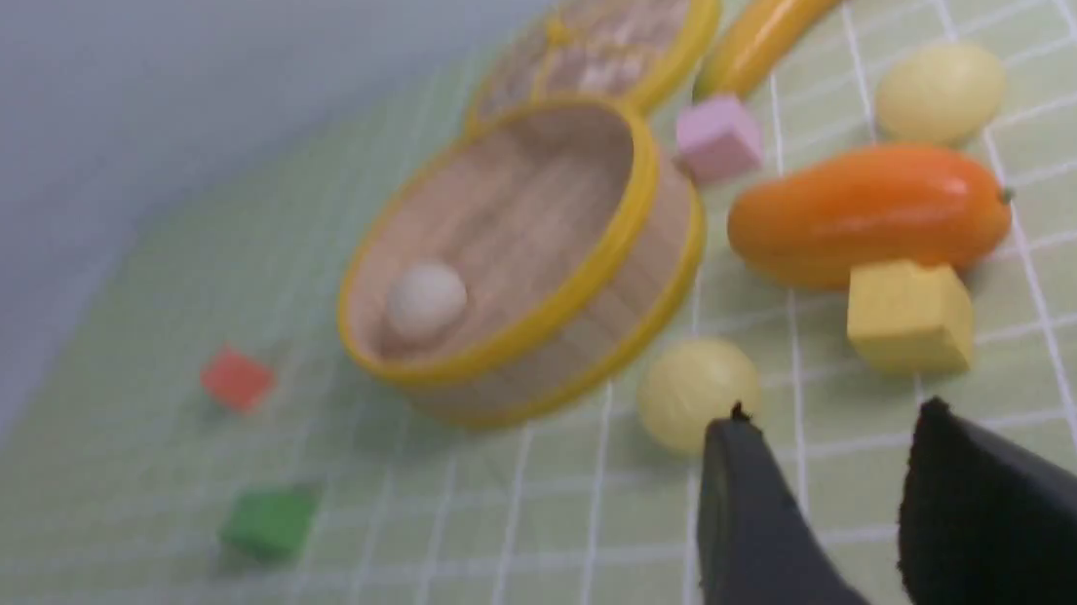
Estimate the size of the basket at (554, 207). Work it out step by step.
True size: about 19.4 cm
Edge pixels: (378, 378), (664, 158)
Size in the image = sqrt((664 - 378)^2 + (378 - 158)^2) = 361 px
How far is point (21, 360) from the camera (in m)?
1.07
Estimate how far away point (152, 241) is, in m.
1.08
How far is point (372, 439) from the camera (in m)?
0.58
